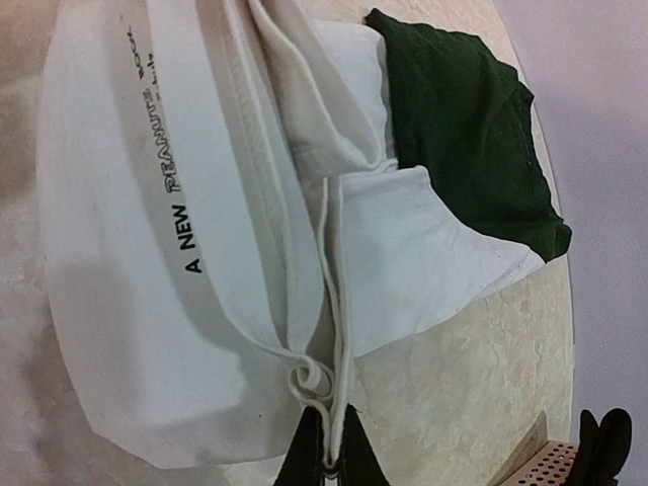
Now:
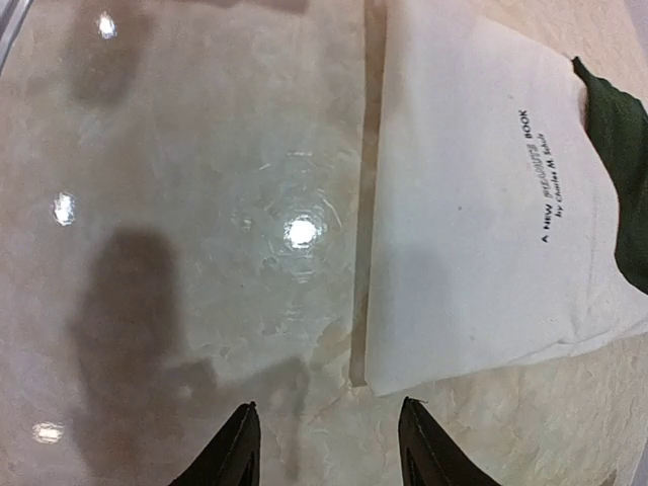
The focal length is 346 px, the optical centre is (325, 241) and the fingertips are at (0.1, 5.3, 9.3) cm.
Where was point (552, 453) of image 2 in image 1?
[441, 427]
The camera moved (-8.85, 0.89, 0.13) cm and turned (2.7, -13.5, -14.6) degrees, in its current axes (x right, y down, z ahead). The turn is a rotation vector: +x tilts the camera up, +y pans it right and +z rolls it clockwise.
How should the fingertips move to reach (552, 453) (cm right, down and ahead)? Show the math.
Match in image 1: (441, 427)
Lens distortion: too large to triangulate
Depth by eye ≈ 21.5 cm
Right of the camera ≈ 19.6 cm
Down from the camera ≈ 18.3 cm
From the fingertips = (right, down, depth) - fingertips = (19.6, 18.3, 21.5) - (0.1, 5.3, 9.3) = (19.5, 13.0, 12.2) cm
Would closing now pinch that exact spot? no
